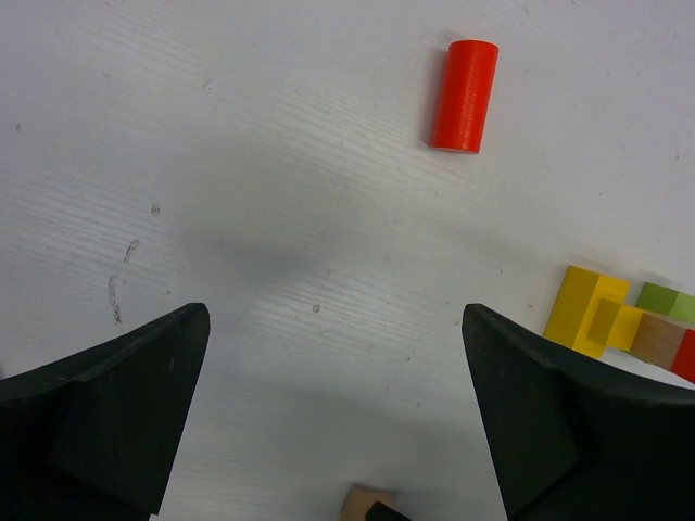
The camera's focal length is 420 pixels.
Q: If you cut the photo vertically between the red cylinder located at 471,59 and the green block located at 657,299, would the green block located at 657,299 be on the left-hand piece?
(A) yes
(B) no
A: B
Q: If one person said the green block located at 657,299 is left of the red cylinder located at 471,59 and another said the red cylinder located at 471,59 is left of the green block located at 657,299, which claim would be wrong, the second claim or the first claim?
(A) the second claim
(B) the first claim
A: B
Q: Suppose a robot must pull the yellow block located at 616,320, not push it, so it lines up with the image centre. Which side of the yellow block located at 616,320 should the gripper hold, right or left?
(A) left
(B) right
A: A
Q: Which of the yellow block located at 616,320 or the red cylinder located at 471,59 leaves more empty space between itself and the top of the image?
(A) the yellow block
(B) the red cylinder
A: A
